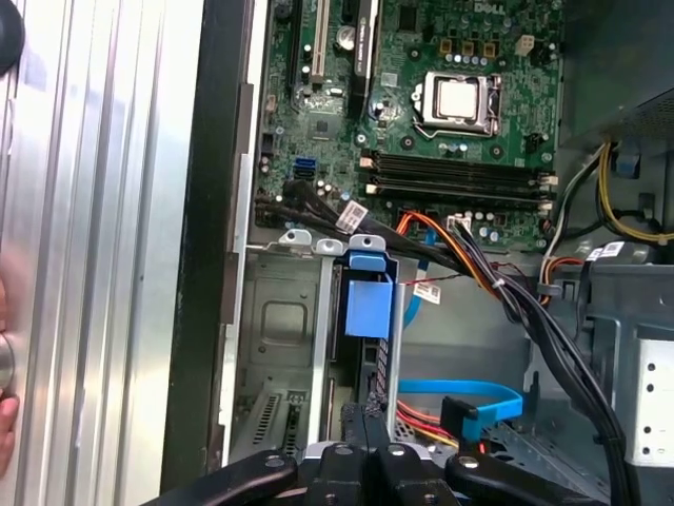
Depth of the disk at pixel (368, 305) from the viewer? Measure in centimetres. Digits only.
19.8
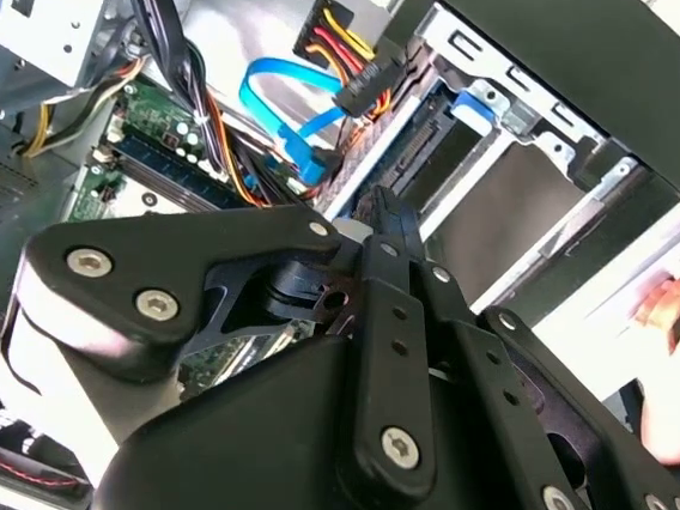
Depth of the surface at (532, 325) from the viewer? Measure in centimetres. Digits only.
21.3
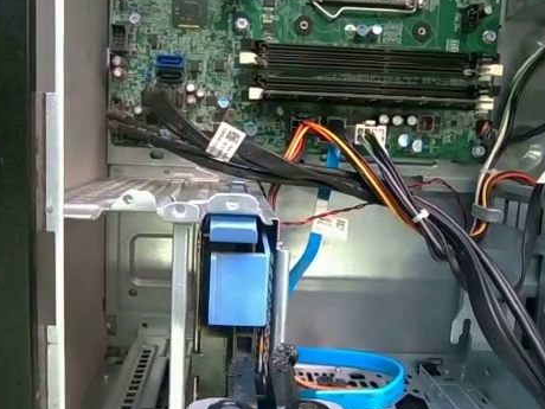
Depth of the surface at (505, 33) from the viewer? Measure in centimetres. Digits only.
31.7
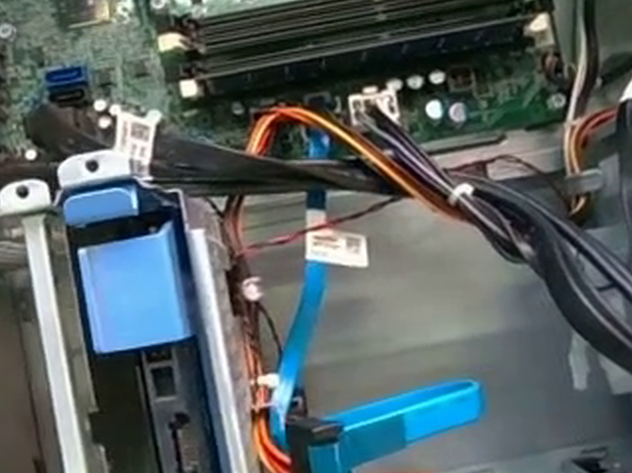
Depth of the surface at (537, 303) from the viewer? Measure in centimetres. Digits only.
34.6
